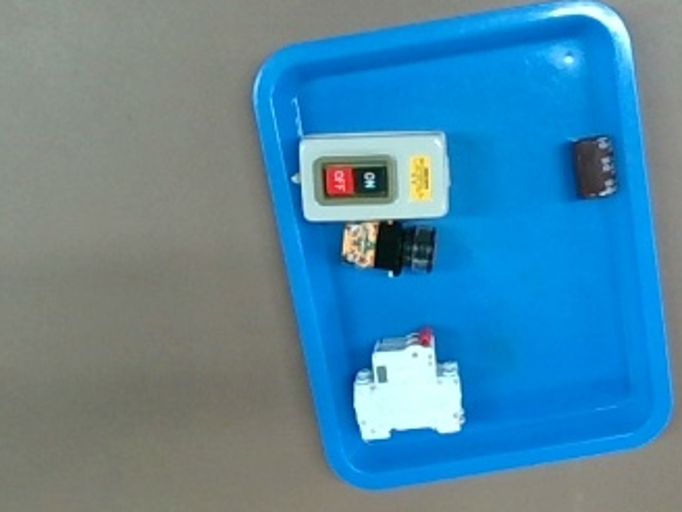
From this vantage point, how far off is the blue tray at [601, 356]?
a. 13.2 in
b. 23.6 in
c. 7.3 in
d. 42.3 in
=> b
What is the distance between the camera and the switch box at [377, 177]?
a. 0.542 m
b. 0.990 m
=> a
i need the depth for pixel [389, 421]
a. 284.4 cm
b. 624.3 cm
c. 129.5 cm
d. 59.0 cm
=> d
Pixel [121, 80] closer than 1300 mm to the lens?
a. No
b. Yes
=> b
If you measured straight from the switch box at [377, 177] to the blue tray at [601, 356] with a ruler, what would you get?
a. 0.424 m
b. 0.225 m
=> b
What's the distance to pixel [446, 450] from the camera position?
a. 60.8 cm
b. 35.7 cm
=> a
